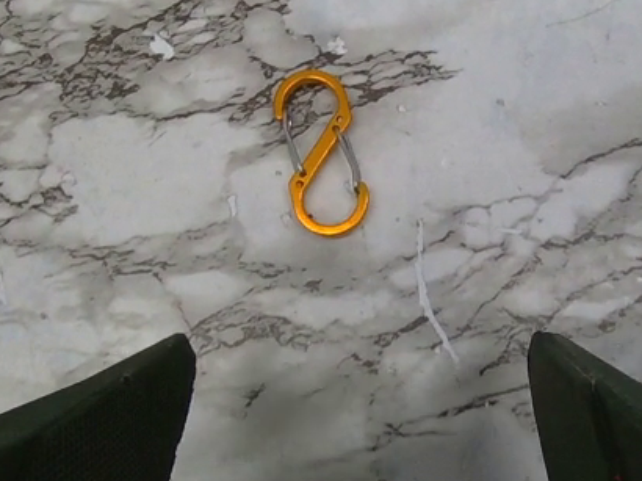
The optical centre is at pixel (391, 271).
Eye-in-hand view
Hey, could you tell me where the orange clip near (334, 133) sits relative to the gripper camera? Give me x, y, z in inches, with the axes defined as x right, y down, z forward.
(-0.7, -1.6, 7.2)
